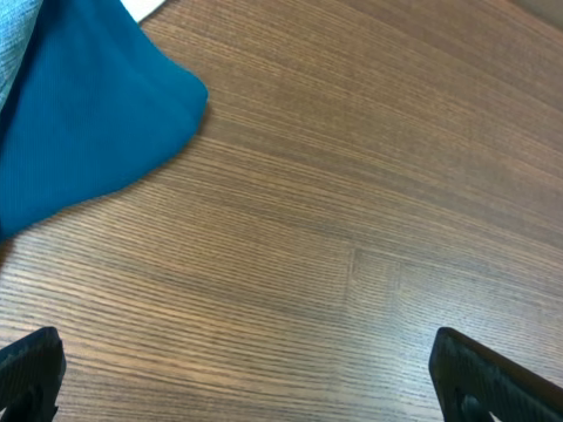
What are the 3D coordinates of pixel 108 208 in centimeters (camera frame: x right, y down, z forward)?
(-9.2, -0.2, 19.6)

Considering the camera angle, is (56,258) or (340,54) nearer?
(56,258)

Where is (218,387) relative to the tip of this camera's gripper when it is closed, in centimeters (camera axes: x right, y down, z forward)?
(-2.5, 6.0, 10.4)

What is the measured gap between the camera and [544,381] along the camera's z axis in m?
0.071

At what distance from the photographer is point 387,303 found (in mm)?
253

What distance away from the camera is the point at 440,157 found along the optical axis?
300 millimetres

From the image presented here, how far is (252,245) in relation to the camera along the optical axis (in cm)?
22.4

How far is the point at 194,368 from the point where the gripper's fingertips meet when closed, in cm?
11.9

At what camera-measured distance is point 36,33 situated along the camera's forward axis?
0.180m

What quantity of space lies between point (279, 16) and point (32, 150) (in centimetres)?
18.7

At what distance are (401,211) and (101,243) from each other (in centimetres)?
19.6

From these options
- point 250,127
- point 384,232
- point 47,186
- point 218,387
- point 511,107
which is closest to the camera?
point 47,186

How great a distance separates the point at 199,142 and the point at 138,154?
40mm

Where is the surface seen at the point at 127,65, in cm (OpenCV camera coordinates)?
(-8.7, -8.3, 20.8)

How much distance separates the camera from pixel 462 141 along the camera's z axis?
1.029ft

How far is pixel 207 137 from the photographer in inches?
8.95

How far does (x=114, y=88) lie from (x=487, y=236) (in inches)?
11.04

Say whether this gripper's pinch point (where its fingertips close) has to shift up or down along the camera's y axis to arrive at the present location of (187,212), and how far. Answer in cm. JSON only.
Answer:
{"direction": "up", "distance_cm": 3.3}

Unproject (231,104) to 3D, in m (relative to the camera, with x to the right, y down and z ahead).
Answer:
(-0.032, -0.067, 0.239)

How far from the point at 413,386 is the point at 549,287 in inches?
6.05

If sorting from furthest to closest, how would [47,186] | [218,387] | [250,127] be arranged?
1. [250,127]
2. [218,387]
3. [47,186]

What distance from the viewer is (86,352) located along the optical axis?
0.177m

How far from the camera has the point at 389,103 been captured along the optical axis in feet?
0.957

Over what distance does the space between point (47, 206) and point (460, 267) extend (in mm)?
268

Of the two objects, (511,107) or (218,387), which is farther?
(511,107)

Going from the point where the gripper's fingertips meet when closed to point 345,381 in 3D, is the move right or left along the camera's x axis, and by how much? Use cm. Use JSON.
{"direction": "right", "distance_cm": 4.6}

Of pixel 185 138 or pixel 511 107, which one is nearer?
pixel 185 138
